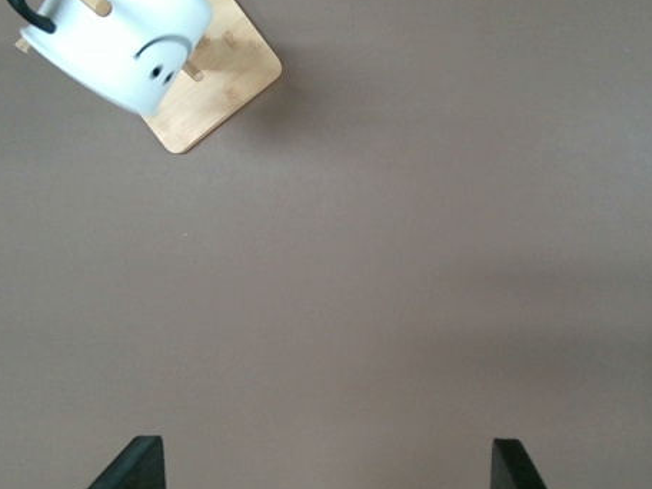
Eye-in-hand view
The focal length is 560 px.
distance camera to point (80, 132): 0.656 metres
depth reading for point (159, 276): 0.662 metres
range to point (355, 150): 0.627 metres
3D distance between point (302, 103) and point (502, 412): 0.426 metres
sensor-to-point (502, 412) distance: 0.636 metres
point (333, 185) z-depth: 0.633 metres
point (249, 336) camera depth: 0.658 metres
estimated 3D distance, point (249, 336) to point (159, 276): 0.127 metres
